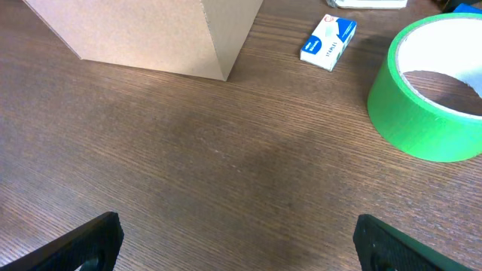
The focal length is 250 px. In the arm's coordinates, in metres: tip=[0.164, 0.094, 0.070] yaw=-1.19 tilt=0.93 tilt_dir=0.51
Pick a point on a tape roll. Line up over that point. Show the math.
Tape roll: pixel (434, 132)
Spot straight below the gripper: (260, 241)
Offset right in the picture ≈ 0.113 m
Offset up in the picture ≈ 0.058 m
Picture right, in the arm's axes = (cos(yaw), sin(yaw)) = (cos(-1.19), sin(-1.19)) = (0.372, -0.928)
Picture up, in the arm's axes = (-sin(yaw), cos(yaw)) = (0.928, 0.372)
Move = offset right × picture right + offset up × picture up = 0.113 × (0.372, -0.928) + 0.058 × (0.928, 0.372) = (0.096, -0.083) m
Target = tip + move = (0.164, 0.094) + (0.096, -0.083) = (0.260, 0.011) m
Distance to move = √(0.096² + (-0.083)²) = 0.127 m
Lined up before the move (within 0.02 m)? 0.127 ≥ 0.02, so no
